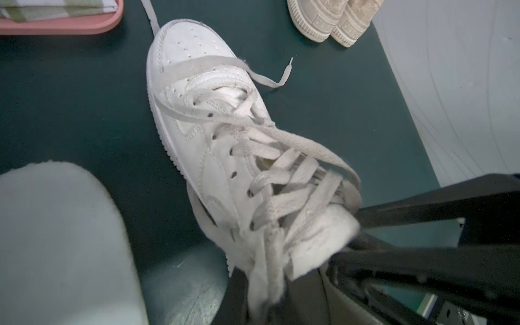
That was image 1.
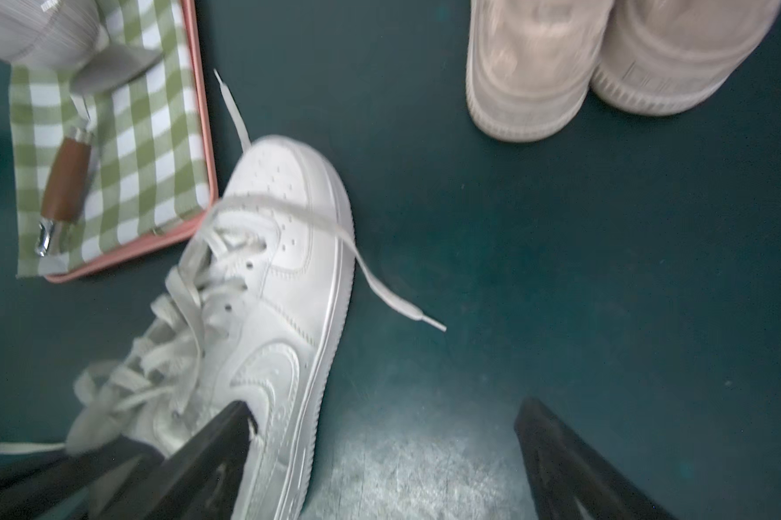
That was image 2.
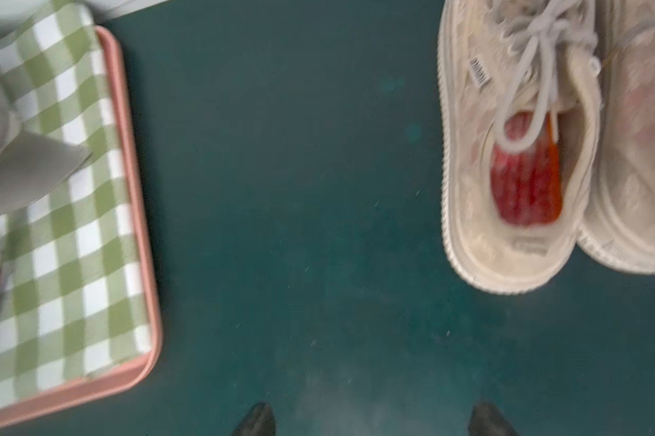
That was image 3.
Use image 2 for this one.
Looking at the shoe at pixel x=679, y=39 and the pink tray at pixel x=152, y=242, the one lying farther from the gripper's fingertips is the pink tray.
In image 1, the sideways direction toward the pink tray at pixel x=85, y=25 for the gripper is left.
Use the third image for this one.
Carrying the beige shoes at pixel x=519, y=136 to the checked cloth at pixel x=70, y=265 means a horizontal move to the left in the frame.
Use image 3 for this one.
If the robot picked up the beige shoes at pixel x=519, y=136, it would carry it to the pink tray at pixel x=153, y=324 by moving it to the left in the frame.
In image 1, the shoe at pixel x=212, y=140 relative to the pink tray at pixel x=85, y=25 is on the right.
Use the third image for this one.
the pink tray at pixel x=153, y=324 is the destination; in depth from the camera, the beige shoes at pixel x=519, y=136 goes farther
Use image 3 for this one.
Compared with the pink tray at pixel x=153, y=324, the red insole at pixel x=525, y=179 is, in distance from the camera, closer.
